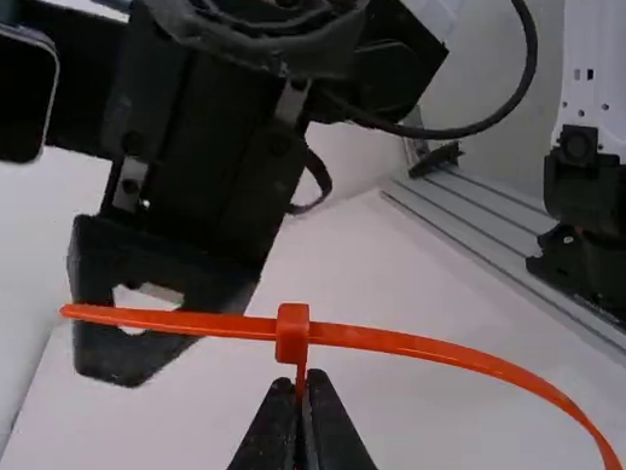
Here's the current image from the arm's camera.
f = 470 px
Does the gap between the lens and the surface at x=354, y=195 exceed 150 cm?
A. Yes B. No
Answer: B
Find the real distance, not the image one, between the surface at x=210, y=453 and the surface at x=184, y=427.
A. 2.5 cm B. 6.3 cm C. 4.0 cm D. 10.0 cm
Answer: B
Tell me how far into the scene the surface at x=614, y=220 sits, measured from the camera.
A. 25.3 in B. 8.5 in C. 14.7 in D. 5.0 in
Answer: C
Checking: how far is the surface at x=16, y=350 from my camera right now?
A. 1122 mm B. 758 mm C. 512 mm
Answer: B
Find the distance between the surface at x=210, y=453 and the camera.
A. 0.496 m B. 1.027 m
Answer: A
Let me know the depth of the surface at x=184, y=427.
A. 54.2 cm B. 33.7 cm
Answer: A
